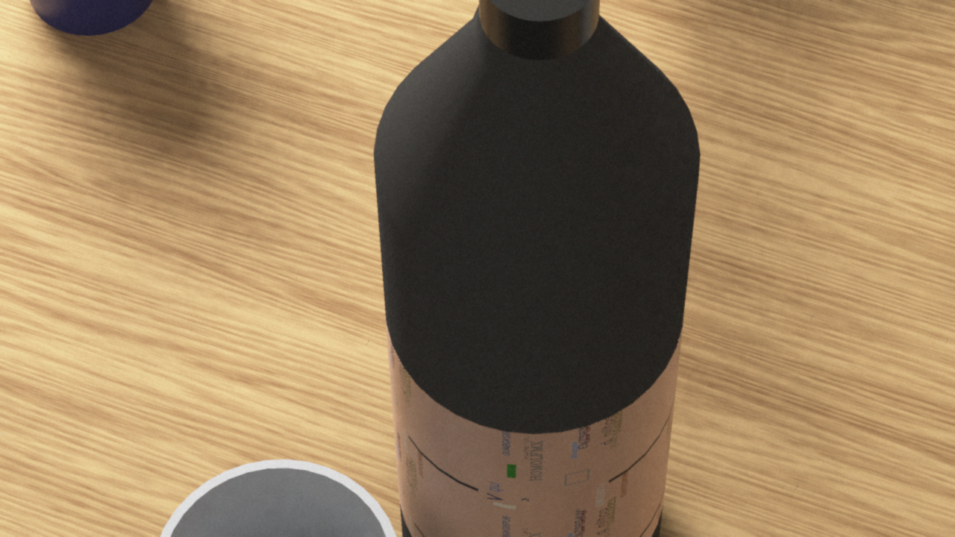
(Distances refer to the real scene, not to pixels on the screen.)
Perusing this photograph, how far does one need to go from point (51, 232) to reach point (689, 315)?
0.237 metres

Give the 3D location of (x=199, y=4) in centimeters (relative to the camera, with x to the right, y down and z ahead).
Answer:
(-10.8, -10.3, 103.6)

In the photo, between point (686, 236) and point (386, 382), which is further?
point (386, 382)

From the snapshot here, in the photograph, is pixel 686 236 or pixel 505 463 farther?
pixel 505 463

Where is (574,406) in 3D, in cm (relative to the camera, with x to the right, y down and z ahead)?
(2.7, 3.9, 74.8)

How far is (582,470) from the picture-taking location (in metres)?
0.783

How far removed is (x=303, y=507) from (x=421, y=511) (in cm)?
4.5

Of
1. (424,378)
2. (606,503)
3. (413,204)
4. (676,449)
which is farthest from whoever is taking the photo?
(676,449)

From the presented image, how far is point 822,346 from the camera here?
3.125 feet

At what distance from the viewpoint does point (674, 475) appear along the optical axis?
3.037 ft

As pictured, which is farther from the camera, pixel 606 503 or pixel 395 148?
pixel 606 503

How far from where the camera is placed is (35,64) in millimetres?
1022

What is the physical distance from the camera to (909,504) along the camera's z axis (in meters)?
0.919

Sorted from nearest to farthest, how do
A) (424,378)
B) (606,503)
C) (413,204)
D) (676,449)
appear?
(413,204), (424,378), (606,503), (676,449)

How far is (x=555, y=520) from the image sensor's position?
2.649ft

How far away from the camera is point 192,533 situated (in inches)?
33.33

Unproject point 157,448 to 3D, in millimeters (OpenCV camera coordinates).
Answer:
(-112, 63, 933)

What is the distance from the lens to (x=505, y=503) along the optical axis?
79.8 cm

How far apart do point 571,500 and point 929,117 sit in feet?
0.922

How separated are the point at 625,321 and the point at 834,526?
0.736 feet

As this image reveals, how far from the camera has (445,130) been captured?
683mm

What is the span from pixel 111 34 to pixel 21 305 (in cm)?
12.4
